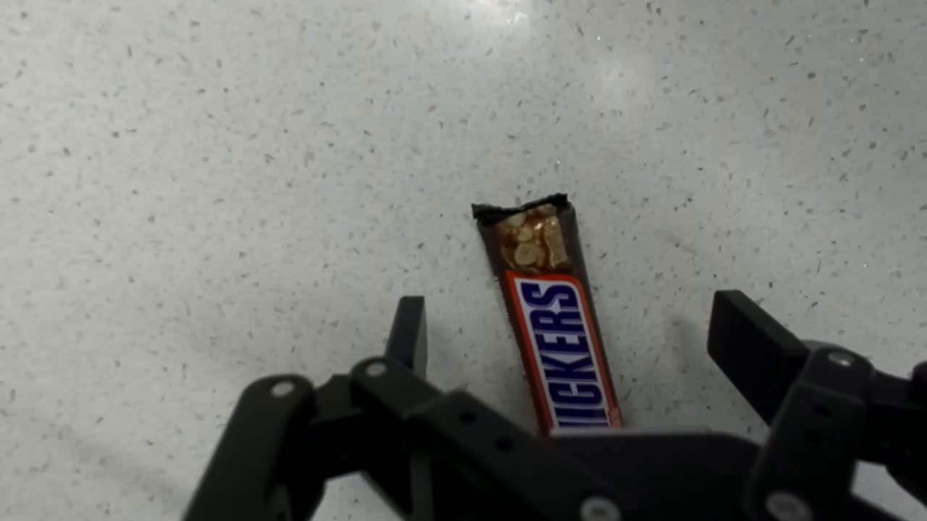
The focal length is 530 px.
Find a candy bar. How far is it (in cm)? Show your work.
Position in the image: (554, 319)
Endpoints: (510, 324), (592, 305)
Size in pixels = sqrt((592 - 510)^2 + (324 - 305)^2) = 84 px
True size ≈ 2.9 cm
Depth = focal length * true size / size in pixels = 530 * 2.9 / 84 = 18.3 cm
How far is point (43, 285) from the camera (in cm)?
20.5
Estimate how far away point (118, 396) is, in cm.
21.0
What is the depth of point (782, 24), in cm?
18.7
